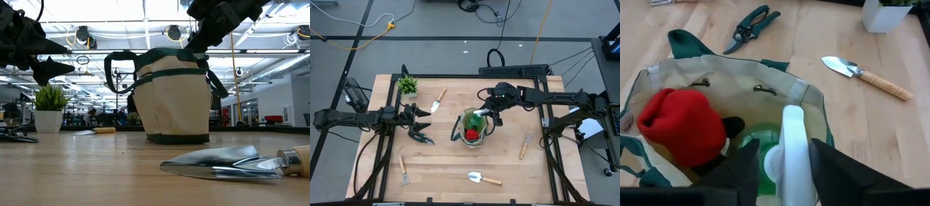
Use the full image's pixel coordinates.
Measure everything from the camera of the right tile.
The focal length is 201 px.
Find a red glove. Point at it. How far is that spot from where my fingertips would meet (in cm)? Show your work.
Where the fingertips would meet: at (783, 145), depth ≈ 10.9 cm
Red glove: at (683, 126), depth ≈ 17.2 cm
Ahead = object depth − fingertip depth = 17.2 − 10.9 = 6.3 cm
Right of the fingertips ≈ -8.1 cm
Down from the fingertips ≈ -0.6 cm
Total distance = √(ahead² + right² + down²) = √(6.3² + (-8.1)² + (-0.6)²) = 10.3 cm
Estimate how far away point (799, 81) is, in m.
0.190
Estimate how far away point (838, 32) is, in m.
0.450
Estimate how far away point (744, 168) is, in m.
0.071
